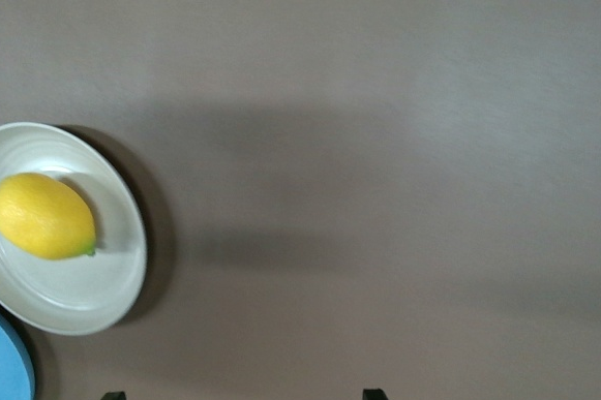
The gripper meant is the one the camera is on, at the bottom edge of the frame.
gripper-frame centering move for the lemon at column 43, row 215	Left by 6.6 inches, then up by 2.7 inches.
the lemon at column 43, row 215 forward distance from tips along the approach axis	6.3 inches.
